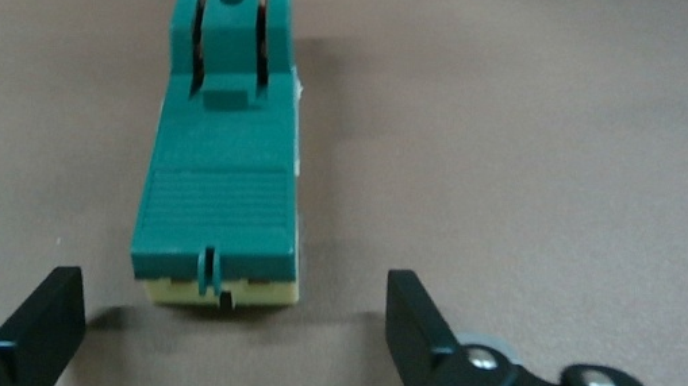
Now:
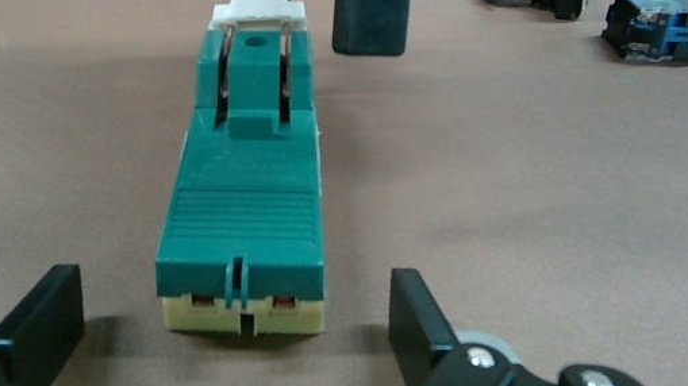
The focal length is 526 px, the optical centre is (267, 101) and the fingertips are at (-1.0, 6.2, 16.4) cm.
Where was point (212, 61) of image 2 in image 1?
[186, 24]
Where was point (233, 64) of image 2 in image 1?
[207, 27]
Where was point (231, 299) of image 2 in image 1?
[205, 286]
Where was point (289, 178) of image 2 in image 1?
[264, 156]
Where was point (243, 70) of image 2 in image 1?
[219, 34]
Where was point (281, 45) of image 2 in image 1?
out of view
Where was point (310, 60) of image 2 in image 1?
[289, 17]
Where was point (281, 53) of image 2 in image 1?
[260, 7]
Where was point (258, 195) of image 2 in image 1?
[232, 175]
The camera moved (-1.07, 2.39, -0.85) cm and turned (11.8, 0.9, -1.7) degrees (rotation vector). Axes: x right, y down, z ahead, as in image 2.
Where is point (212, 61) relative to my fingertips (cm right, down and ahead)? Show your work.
Match in image 1: (186, 24)
Lens distortion: small
Corrected for the turn = (186, 24) rotated by (-11.8, -0.9, 1.7) degrees = (179, 130)
Parallax in y = 130 - 61 = 69 px
Pixels from centre = 130 - 101 = 29 px
Depth = (focal length * move down - pixels from centre * move ahead) / parallax = (526 * 2.39 - 29 * (-0.85)) / 69 = (1257.14 - (-24.65)) / 69 = 1281.79 / 69 = 18.6 cm
Right of the camera = (x - centre x) * depth / focal length = (212 - 267) * 18.6 / 526 = -1.9 cm
Down from the camera = (y - centre y) * depth / focal length = (61 - 101) * 18.6 / 526 = -1.4 cm
From the fingertips = (right, down, depth) - fingertips = (-1.9, -1.4, 18.6) - (-1.0, 6.2, 16.4) = (-0.9, -7.6, 2.2) cm
Would the fingertips close on that exact spot? no
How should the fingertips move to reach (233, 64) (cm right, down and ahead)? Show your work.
Match in image 1: (207, 27)
Lens distortion: small
Corrected for the turn = (207, 27) rotated by (-11.8, -0.9, 1.7) degrees = (200, 134)
Parallax in y = 134 - 64 = 70 px
Pixels from centre = 134 - 101 = 33 px
Depth = (focal length * move down - pixels from centre * move ahead) / parallax = (526 * 2.39 - 33 * (-0.85)) / 70 = (1257.14 - (-28.05)) / 70 = 1285.19 / 70 = 18.4 cm
Right of the camera = (x - centre x) * depth / focal length = (233 - 267) * 18.4 / 526 = -1.2 cm
Down from the camera = (y - centre y) * depth / focal length = (64 - 101) * 18.4 / 526 = -1.3 cm
From the fingertips = (right, down, depth) - fingertips = (-1.2, -1.3, 18.4) - (-1.0, 6.2, 16.4) = (-0.2, -7.5, 2.0) cm
Would the fingertips close on that exact spot? no
